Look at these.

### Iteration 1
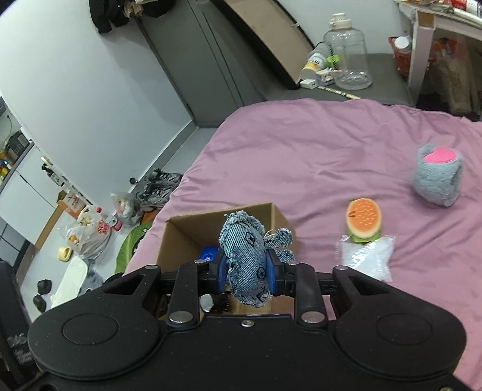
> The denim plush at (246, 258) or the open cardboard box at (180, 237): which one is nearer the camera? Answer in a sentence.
The denim plush at (246, 258) and the open cardboard box at (180, 237) differ in depth, and the closer of them is the denim plush.
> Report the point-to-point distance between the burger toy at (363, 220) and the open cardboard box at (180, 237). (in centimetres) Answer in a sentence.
The actual distance between the burger toy at (363, 220) and the open cardboard box at (180, 237) is close to 24.6 cm.

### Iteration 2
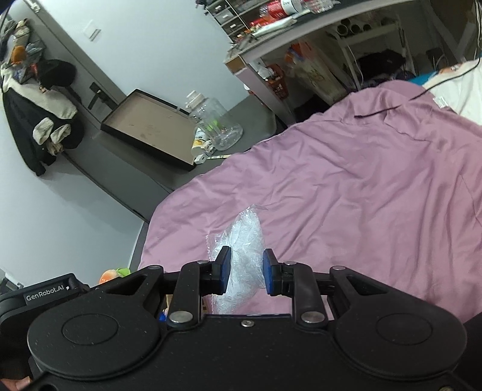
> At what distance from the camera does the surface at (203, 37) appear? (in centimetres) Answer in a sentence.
The surface at (203, 37) appears at a camera distance of 75.2 cm.
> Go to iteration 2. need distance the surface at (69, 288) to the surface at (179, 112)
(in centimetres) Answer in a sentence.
Measured point to point, the surface at (69, 288) and the surface at (179, 112) are 102.1 cm apart.
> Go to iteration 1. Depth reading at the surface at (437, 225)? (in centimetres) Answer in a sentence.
The distance between the camera and the surface at (437, 225) comes out to 22.0 cm.
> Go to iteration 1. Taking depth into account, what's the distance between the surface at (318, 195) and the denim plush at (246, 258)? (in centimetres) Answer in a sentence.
The vector from the surface at (318, 195) to the denim plush at (246, 258) has a length of 23.4 cm.
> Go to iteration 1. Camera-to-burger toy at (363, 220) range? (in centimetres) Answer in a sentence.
The depth at the burger toy at (363, 220) is 25.7 cm.
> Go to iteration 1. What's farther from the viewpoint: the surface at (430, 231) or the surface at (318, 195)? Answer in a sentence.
Measured from the camera, the farther of the surface at (430, 231) and the surface at (318, 195) is the surface at (318, 195).
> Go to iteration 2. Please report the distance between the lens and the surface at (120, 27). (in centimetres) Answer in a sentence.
The depth of the surface at (120, 27) is 66.3 cm.
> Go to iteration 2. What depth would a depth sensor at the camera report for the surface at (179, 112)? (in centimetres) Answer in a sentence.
The picture puts the surface at (179, 112) at a depth of 99.5 cm.
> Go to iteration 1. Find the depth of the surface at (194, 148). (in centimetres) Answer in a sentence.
The distance between the lens and the surface at (194, 148) is 144.8 cm.
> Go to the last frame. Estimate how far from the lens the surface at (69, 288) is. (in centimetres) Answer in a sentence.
The depth of the surface at (69, 288) is 11.5 cm.
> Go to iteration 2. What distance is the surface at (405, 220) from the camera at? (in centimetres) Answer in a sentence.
Along the camera's viewing axis, the surface at (405, 220) is 24.9 cm out.
